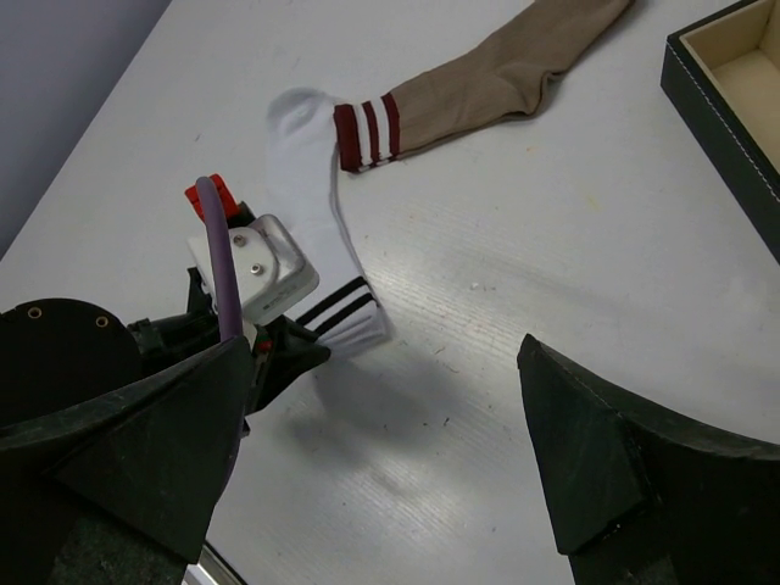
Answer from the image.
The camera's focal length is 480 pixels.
From this photo, how wide is the red-striped cuff? Answer in a sentence. It's about 5.7 cm across.
In this picture, how far from the camera is the white sock at <343, 311>? Tell me briefly. Looks like 39.8 cm.
